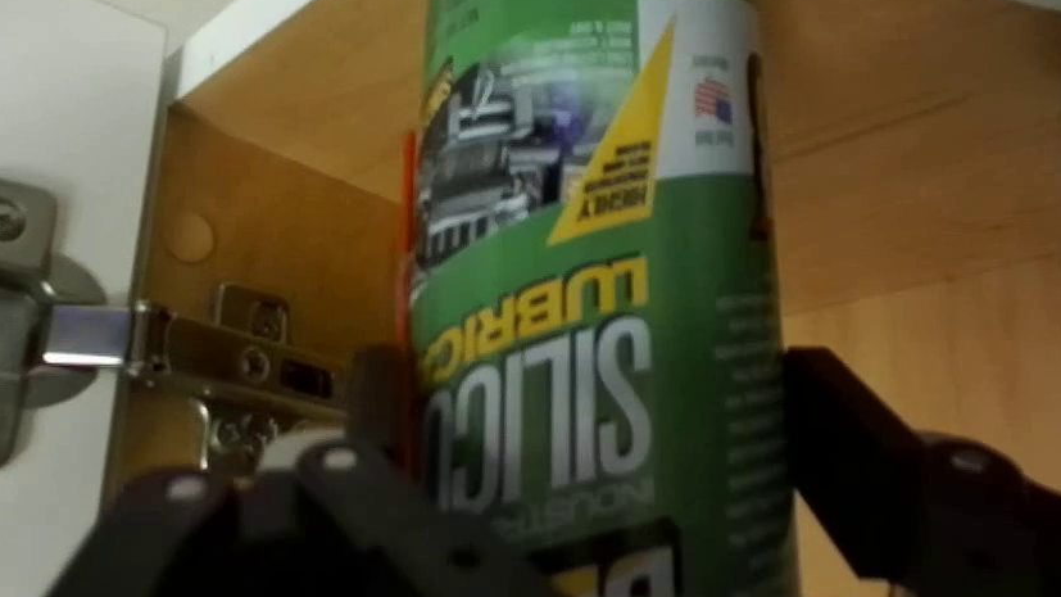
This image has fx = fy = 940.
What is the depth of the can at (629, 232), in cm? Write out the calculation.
Physical span ≈ 6.0 cm
Edge pixels: (408, 248), (771, 222)
Span in the image = √((771 − 408)² + (248 − 222)²) = 364 px
Depth = focal length × physical span ÷ span in the image = 940 × 6.0 ÷ 364 = 15.5 cm
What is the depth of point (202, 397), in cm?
23.7
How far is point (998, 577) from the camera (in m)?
0.092
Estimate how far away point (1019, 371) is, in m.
0.338
